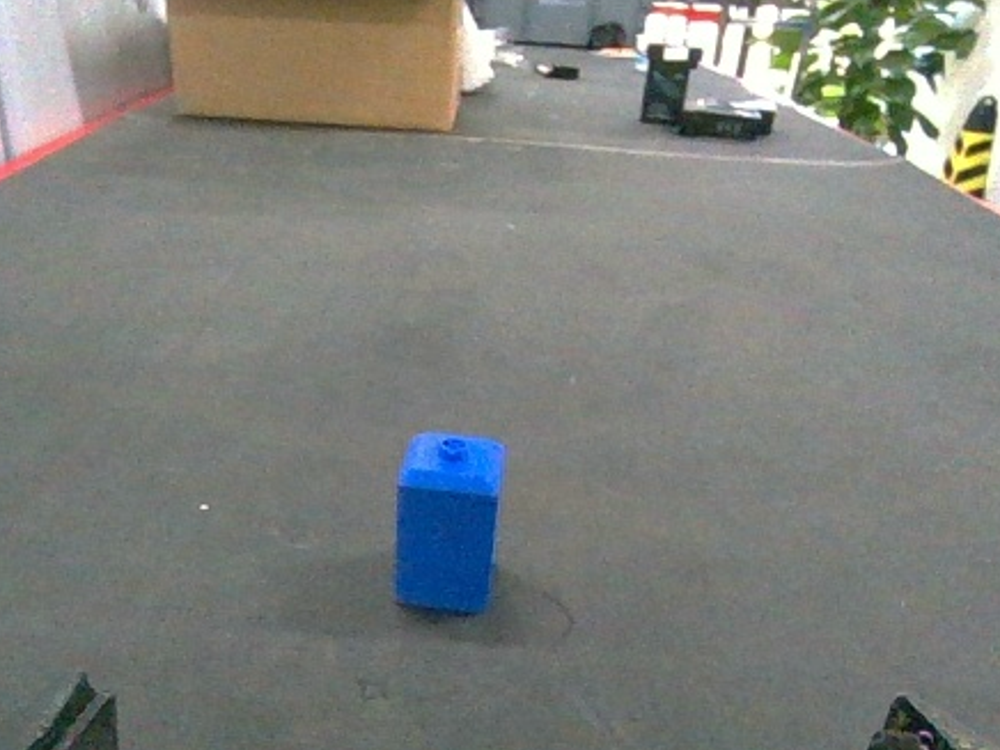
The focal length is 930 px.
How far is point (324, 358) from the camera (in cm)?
69.7
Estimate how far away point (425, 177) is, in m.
1.219
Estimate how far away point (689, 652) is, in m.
0.422
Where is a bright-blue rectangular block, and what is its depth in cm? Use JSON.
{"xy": [450, 526], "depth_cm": 41.3}
